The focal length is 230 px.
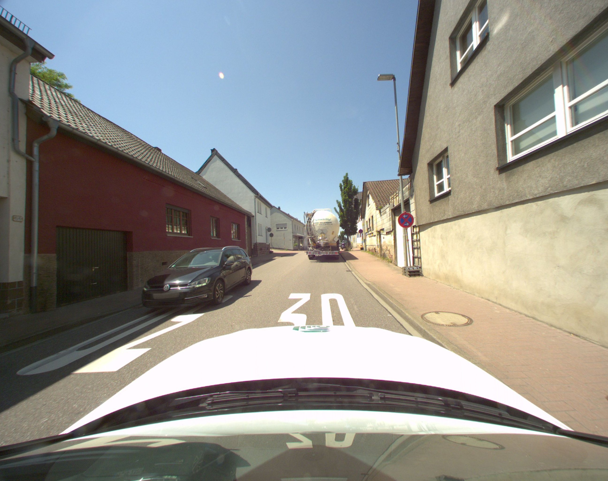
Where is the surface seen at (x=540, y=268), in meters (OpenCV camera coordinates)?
(3.55, 0.44, 3.48)

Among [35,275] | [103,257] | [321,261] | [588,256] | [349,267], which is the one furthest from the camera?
[321,261]

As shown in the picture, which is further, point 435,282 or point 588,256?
point 435,282

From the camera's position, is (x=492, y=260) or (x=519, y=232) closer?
(x=519, y=232)

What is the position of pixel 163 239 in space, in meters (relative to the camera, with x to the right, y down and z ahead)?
(-6.54, 0.00, 10.29)

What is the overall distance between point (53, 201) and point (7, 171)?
100 cm

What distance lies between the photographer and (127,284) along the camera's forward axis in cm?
839

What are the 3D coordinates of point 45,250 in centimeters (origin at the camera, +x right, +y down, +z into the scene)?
(-661, 28, 572)

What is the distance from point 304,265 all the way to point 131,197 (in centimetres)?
895

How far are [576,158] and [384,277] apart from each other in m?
6.49

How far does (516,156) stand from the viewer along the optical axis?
4.00 meters

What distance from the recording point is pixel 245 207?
26.2 metres

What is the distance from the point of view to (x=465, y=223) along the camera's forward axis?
537 centimetres

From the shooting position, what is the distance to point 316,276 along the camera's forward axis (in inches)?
390

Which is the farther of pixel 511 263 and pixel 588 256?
pixel 511 263

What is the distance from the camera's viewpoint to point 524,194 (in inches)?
144

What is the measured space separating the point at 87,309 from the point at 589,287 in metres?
9.82

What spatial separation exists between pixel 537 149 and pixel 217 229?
1641cm

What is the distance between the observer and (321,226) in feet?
52.8

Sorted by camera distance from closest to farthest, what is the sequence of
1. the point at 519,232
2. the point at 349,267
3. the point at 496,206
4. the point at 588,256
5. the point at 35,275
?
the point at 588,256
the point at 519,232
the point at 496,206
the point at 35,275
the point at 349,267

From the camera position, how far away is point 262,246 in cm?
2879

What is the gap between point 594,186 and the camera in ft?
8.87

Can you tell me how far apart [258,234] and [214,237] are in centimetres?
1244
